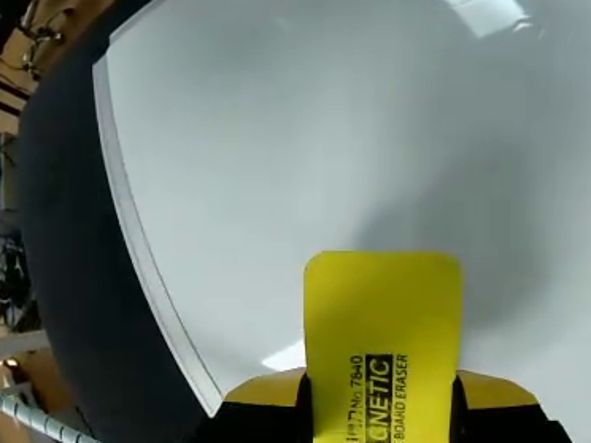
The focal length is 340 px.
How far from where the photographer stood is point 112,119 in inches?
8.62

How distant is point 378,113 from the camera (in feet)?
0.538

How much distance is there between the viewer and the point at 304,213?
16.9 centimetres

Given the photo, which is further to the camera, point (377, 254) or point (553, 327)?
point (553, 327)

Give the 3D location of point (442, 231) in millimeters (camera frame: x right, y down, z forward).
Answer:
(70, 4, 149)

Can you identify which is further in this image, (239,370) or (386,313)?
(239,370)

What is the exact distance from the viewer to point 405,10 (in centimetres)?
16.7

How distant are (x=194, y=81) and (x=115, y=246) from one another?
0.387ft

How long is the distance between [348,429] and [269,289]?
0.094 m

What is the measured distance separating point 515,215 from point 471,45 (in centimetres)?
10.2

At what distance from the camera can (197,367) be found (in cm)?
17.8

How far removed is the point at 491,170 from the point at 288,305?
12.4cm

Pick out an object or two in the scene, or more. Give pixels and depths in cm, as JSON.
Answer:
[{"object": "yellow eraser", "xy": [382, 365], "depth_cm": 8.4}]

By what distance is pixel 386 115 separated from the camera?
163mm

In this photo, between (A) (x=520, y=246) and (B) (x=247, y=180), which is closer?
(A) (x=520, y=246)

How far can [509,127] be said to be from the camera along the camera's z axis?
0.144 metres

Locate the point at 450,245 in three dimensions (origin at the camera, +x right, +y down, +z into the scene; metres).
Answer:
(0.073, 0.011, 0.147)

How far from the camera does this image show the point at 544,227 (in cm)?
13.4
